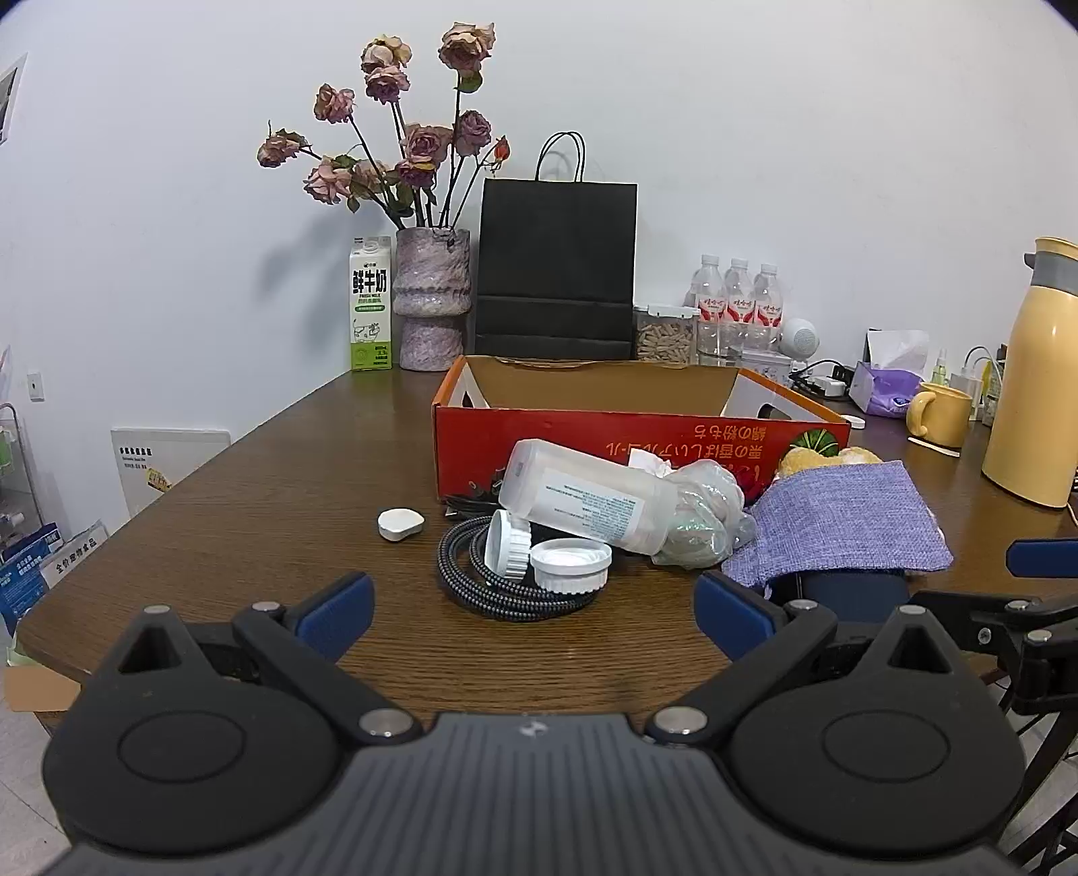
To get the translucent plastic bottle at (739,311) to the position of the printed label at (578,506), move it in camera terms 14.0 inches to the left, 11.2 inches down and 23.7 inches back.
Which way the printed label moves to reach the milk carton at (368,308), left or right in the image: left.
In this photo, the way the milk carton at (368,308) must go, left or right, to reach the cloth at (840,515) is right.
